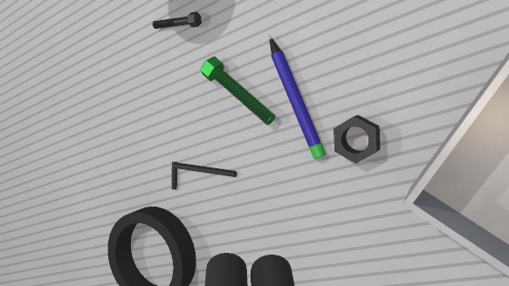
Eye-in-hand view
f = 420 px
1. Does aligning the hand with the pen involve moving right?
Yes
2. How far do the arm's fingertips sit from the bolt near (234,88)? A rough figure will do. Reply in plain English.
Around 0.25 m to the bolt near (234,88).
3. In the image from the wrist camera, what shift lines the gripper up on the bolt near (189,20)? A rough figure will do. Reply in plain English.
It needs 0.04 m left and 0.05 m up.
